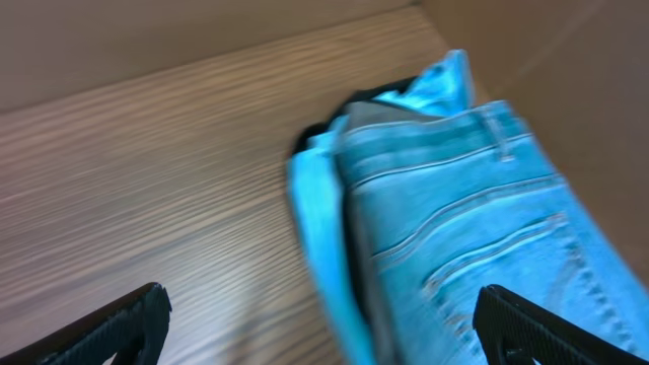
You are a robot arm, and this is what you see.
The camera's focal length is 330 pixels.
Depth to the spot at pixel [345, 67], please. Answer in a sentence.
The spot at pixel [345, 67] lies at roughly 368 mm from the camera.

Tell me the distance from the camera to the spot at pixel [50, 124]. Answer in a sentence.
Judging by eye, the spot at pixel [50, 124] is 288 mm from the camera.

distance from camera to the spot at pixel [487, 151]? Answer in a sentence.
The distance between the lens and the spot at pixel [487, 151] is 273 mm.

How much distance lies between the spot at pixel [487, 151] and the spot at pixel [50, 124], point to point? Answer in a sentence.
Measured in 3D, the distance from the spot at pixel [487, 151] to the spot at pixel [50, 124] is 379 mm.

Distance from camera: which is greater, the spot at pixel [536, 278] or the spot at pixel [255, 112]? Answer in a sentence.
Of the spot at pixel [536, 278] and the spot at pixel [255, 112], the more distant from the viewpoint is the spot at pixel [255, 112].

